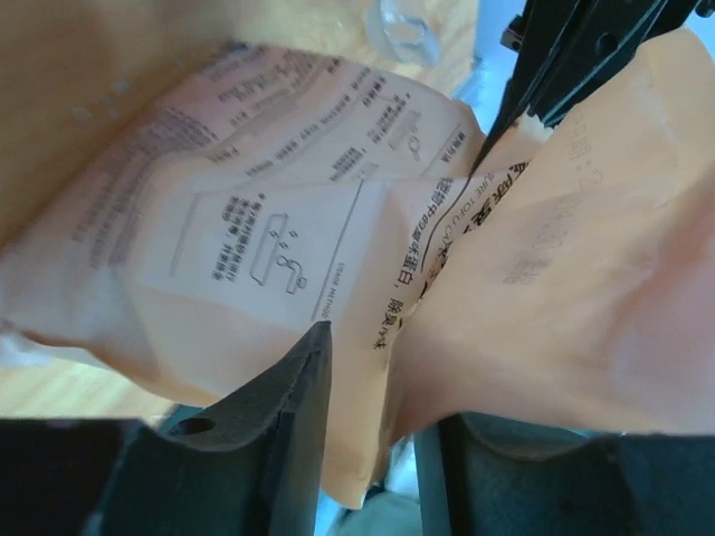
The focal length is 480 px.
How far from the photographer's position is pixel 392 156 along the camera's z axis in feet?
0.724

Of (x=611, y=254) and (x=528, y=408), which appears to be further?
(x=611, y=254)

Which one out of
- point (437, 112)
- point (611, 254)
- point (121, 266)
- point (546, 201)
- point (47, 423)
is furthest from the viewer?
point (437, 112)

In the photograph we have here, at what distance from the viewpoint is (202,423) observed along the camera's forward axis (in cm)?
7.5

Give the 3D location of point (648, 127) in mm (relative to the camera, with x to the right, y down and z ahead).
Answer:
(89, -43, 144)

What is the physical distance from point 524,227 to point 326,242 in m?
0.065

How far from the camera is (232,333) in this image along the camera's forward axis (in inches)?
6.42

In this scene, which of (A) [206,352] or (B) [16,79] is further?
(B) [16,79]

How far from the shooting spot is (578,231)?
0.131 meters

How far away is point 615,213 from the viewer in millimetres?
131

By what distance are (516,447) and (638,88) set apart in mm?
140

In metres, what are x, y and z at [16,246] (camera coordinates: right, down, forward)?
(-0.139, -0.009, 0.200)

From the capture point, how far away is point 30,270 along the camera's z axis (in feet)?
0.626

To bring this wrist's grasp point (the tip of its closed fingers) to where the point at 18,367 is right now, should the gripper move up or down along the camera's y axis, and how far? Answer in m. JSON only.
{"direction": "down", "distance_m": 0.029}

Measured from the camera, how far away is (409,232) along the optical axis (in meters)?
0.170

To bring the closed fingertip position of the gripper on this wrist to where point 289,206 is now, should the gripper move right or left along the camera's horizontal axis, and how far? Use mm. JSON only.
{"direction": "left", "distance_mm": 27}

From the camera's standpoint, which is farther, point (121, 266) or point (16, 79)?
point (16, 79)

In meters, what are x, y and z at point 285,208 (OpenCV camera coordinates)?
(-0.025, -0.021, 0.171)

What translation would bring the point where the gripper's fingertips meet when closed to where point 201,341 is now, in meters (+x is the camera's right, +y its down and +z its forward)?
(-0.056, 0.006, 0.016)

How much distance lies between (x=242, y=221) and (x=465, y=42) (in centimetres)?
61.5

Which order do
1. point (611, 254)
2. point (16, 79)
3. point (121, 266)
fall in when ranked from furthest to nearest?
point (16, 79) > point (121, 266) > point (611, 254)

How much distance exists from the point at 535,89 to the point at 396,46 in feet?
0.980

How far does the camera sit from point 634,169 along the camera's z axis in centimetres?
13.9

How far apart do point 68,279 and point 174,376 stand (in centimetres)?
5.6

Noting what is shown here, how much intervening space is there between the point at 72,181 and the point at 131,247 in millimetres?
85

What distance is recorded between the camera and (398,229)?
170mm

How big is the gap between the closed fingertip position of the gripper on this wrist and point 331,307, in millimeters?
18
